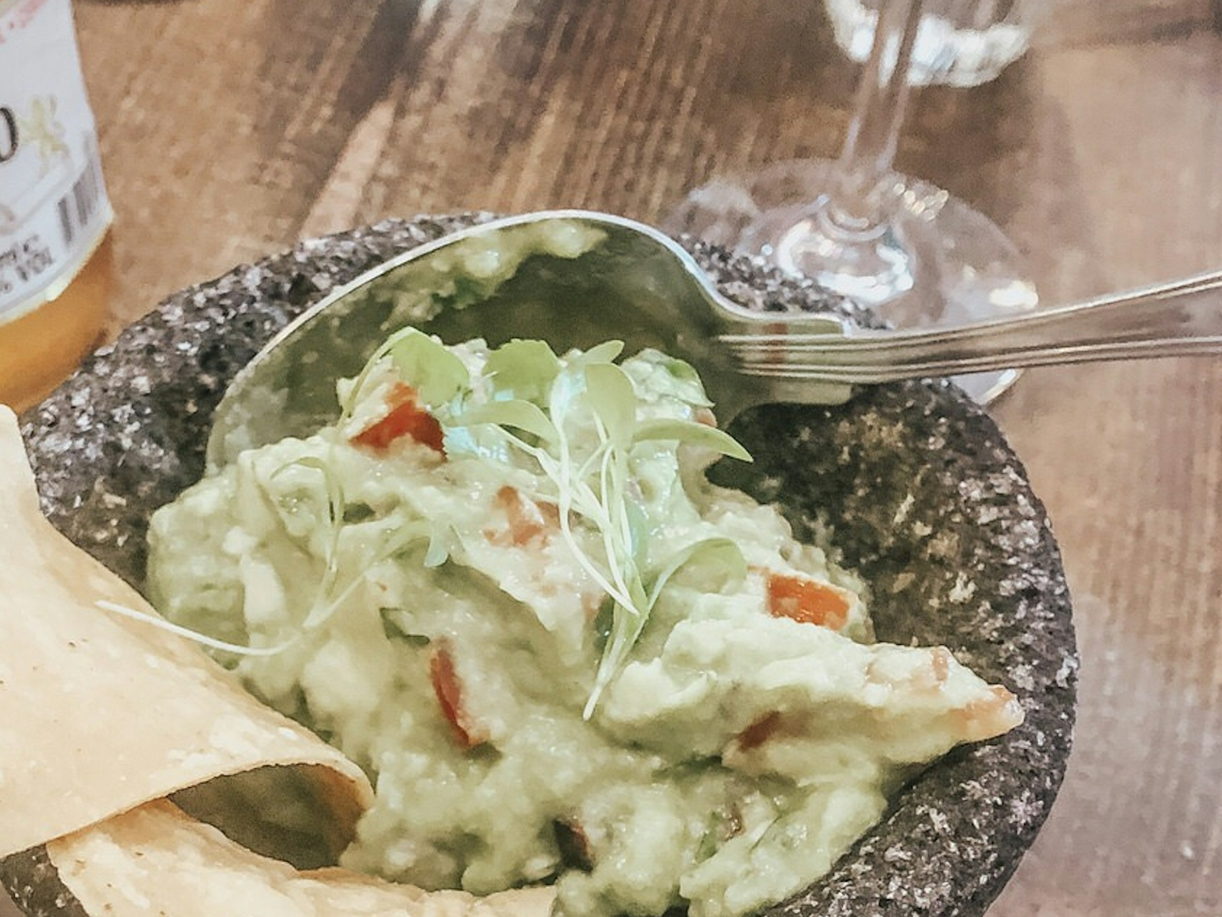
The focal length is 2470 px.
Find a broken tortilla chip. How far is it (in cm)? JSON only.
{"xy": [38, 666], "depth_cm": 32.1}
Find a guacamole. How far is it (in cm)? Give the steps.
Pixel: (561, 638)
Edge pixels: (205, 478), (896, 784)
Span in pixels = sqrt((896 - 205)**2 + (784 - 478)**2) = 756 px
Actual span ~ 10.1 cm
Depth = focal length * actual span / span in pixels = 2470 * 10.1 / 756 = 33.0 cm
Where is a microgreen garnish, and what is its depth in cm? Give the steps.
Pixel: (566, 457)
Edge pixels: (408, 326), (672, 568)
Span in pixels = sqrt((672 - 408)**2 + (568 - 326)**2) = 358 px
Actual span ~ 4.9 cm
Depth = focal length * actual span / span in pixels = 2470 * 4.9 / 358 = 33.8 cm
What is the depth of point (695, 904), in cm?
32.3
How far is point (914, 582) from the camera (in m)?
0.363
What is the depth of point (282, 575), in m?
0.345
